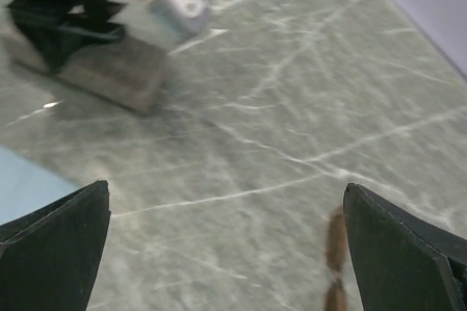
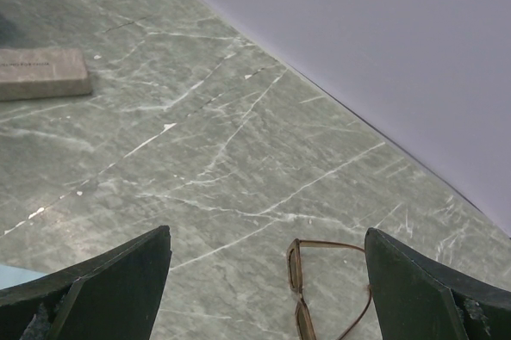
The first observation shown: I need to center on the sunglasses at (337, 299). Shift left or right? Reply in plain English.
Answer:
Hmm, right.
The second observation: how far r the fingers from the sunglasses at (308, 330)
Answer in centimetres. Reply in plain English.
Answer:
About 29.5 cm.
